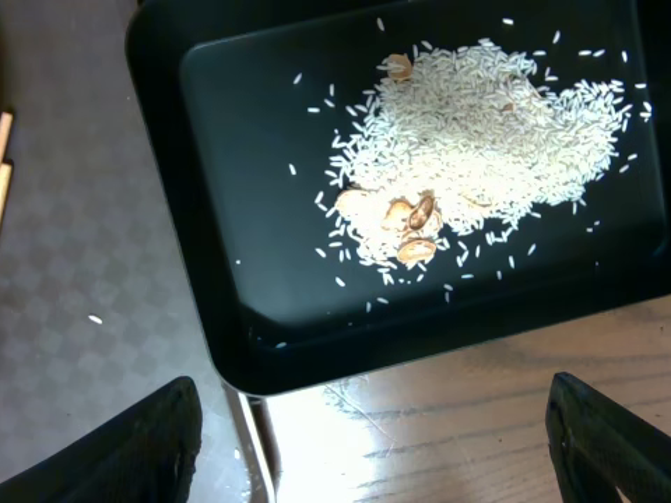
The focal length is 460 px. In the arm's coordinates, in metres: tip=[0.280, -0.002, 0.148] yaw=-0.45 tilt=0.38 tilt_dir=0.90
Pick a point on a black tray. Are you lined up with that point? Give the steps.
Black tray: at (201, 166)
Spot straight below the gripper: (341, 294)
Error right in the picture: about -0.073 m
Error up in the picture: about 0.069 m
Picture right, in the arm's axes = (cos(yaw), sin(yaw)) = (cos(-0.45), sin(-0.45)) = (0.900, -0.435)
Picture up, in the arm's axes = (-sin(yaw), cos(yaw)) = (0.435, 0.900)
Move = error right * picture right + error up * picture up = -0.073 * (0.900, -0.435) + 0.069 * (0.435, 0.900) = (-0.036, 0.094) m
New position = tip + move = (0.280, -0.002) + (-0.036, 0.094) = (0.244, 0.092) m
Length of the move = sqrt((-0.036)^2 + 0.094^2) = 0.101 m
Lined up (within 0.02 m)? 0.101 >= 0.02, so no
